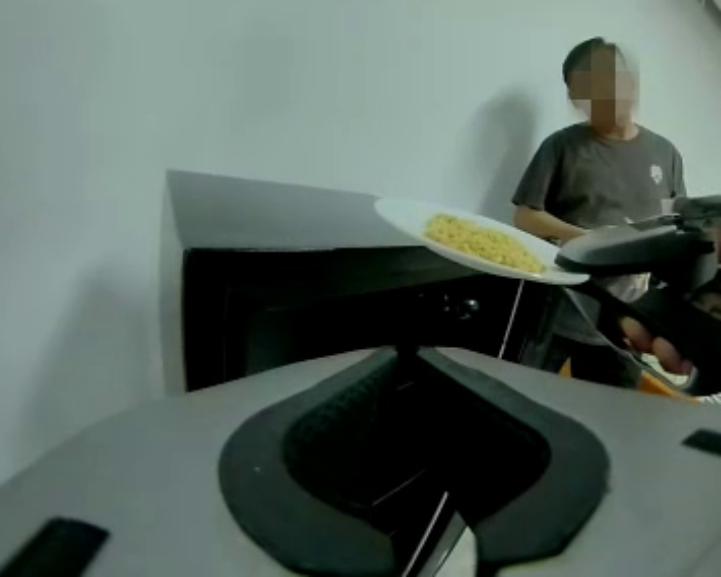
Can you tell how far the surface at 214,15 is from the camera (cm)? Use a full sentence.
Along the camera's viewing axis, the surface at 214,15 is 62.0 cm out.
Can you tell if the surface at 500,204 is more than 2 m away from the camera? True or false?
False.
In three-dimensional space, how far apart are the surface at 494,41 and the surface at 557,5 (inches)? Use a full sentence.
Measured point to point, the surface at 494,41 and the surface at 557,5 are 16.8 in apart.
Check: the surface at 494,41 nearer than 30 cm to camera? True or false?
False.
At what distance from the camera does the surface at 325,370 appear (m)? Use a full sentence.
The estimated depth of the surface at 325,370 from the camera is 0.106 m.
